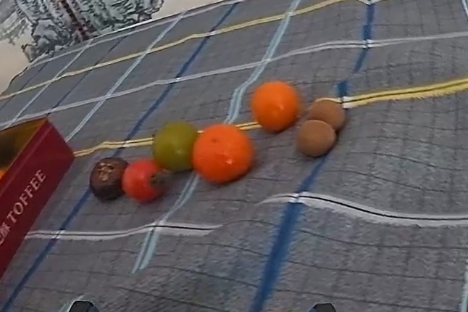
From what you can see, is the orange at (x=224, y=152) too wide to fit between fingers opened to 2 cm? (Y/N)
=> Y
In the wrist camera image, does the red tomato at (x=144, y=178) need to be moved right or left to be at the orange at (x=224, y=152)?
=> right
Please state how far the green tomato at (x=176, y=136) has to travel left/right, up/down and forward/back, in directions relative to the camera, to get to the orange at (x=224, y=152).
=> right 3.3 cm / down 1.5 cm / back 3.3 cm
